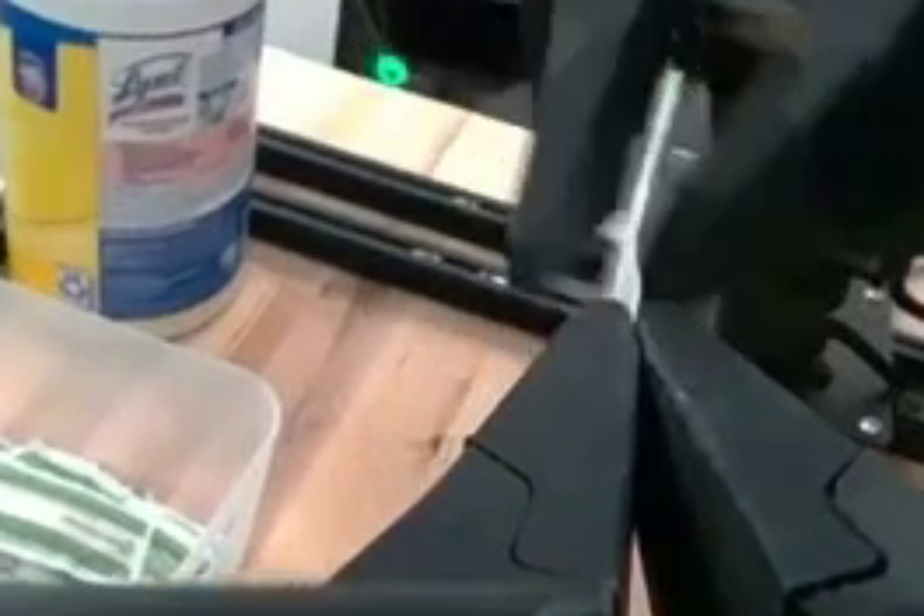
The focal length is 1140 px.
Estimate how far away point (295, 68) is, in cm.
71.4
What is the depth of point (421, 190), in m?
0.606
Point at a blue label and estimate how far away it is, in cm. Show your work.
Position in the image: (162, 267)
Edges: (99, 283), (243, 240)
Size in the image = sqrt((243 - 99)**2 + (283 - 240)**2) = 150 px
True size ~ 6.5 cm
Depth = focal length * true size / size in the image = 1140 * 6.5 / 150 = 49.4 cm
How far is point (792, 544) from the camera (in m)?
0.064
